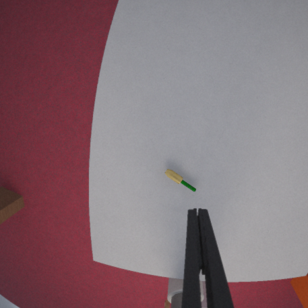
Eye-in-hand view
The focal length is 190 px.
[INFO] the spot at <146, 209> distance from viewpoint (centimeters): 32.7
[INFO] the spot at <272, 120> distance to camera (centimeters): 26.0
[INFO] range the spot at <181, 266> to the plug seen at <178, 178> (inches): 8.4
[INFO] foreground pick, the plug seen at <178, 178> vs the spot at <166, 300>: plug seen at <178, 178>
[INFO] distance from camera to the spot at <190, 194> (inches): 12.2
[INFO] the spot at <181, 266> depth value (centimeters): 35.0
